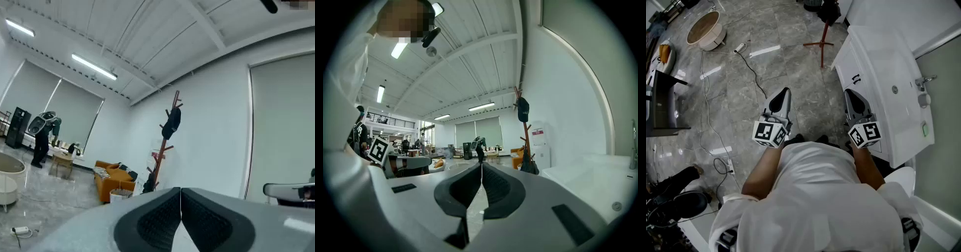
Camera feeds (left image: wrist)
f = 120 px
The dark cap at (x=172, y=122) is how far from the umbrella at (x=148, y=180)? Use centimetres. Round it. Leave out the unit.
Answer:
51
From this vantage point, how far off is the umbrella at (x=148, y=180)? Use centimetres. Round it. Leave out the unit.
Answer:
84
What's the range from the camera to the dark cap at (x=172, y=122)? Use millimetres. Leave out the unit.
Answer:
941
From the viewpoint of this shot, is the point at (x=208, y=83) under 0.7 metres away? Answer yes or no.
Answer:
No
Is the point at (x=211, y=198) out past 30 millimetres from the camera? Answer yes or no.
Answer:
Yes
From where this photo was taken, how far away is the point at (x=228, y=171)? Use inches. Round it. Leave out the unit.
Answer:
36
